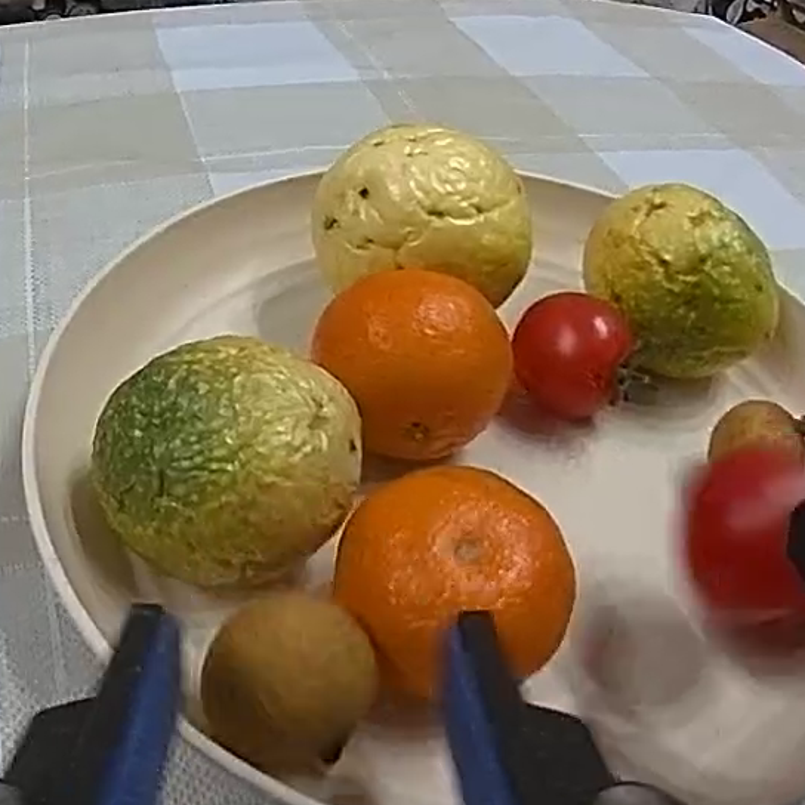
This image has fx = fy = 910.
Operator: If one person said the small brown fruit at pixel column 290, row 684 is left of the orange at pixel column 453, row 580 and another said the orange at pixel column 453, row 580 is left of the small brown fruit at pixel column 290, row 684, which claim would be wrong, the first claim or the second claim?
Robot: the second claim
Operator: Suppose something hits the orange at pixel column 453, row 580 on the side opposite the small brown fruit at pixel column 290, row 684. Does the orange at pixel column 453, row 580 move right or left in the image?
Robot: left
